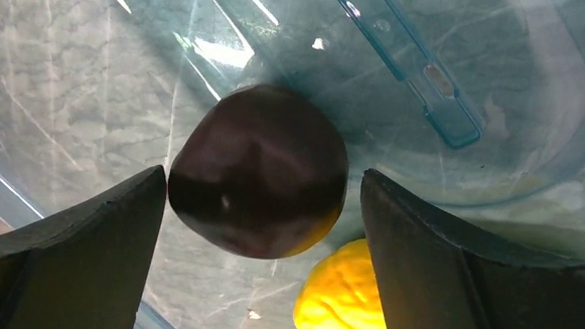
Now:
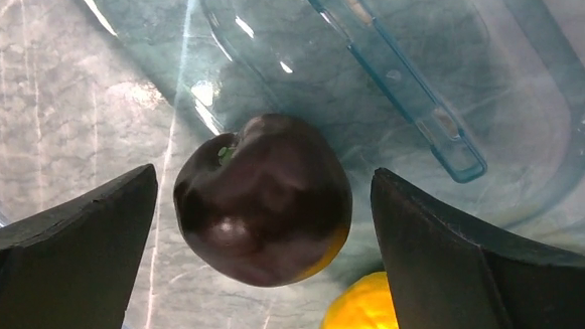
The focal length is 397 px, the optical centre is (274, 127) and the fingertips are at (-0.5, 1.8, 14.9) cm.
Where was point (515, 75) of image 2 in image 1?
out of view
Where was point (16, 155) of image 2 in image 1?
[26, 42]
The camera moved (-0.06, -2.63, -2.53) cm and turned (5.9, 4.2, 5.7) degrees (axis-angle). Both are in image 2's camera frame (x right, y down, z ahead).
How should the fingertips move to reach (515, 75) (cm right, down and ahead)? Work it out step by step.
In image 1: out of view, so can't triangulate
Depth by eye: about 14.3 cm
Right of the camera = (x - centre x) * depth / focal length = (515 - 274) * 14.3 / 397 = 8.7 cm
Down from the camera = (y - centre y) * depth / focal length = (75 - 127) * 14.3 / 397 = -1.9 cm
From the fingertips = (right, down, depth) - fingertips = (8.7, -1.9, 14.3) - (-0.5, 1.8, 14.9) = (9.2, -3.7, -0.6) cm
Between the fingers? no
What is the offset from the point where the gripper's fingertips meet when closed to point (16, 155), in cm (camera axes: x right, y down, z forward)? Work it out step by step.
In image 1: (26, 42)
Lens distortion: small
Without the rotation = (26, 42) rotated by (-5.9, -4.2, -5.7) degrees = (-18, 108)
Shift in y = 108 - 155 = -47 px
Pixels from centre = 108 - 127 = -19 px
Depth = (focal length * move down - pixels from centre * move ahead) / shift = (397 * (-2.63) - (-19) * (-2.53)) / (-47) = (-1044.11 - 48.07) / (-47) = -1092.18 / (-47) = 23.2 cm
Right of the camera: about -15.3 cm
Down from the camera: about 1.7 cm
From the fingertips = (right, down, depth) - fingertips = (-15.3, 1.7, 23.2) - (-0.5, 1.8, 14.9) = (-14.8, -0.1, 8.3) cm
Between the fingers? no
